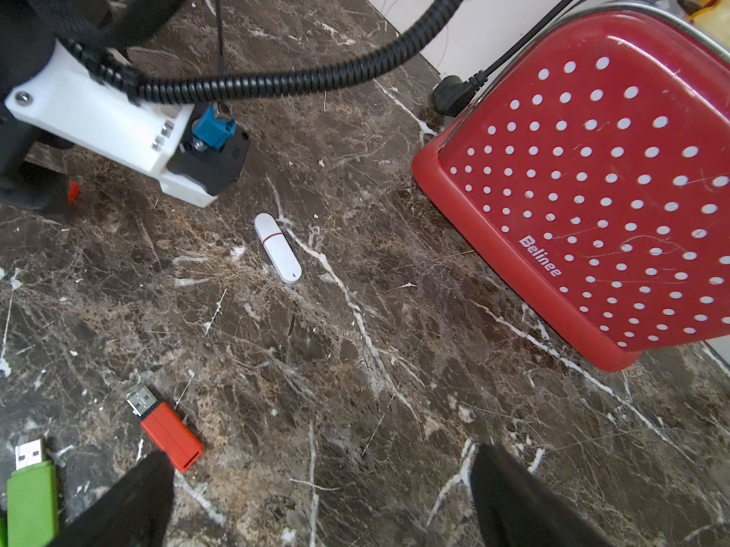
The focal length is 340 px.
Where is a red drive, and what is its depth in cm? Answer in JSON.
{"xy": [172, 436], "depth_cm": 20.2}
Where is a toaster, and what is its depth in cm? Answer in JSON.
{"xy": [625, 185], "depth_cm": 22.8}
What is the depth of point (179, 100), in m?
0.129
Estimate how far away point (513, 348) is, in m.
0.318
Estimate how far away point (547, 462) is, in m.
0.285
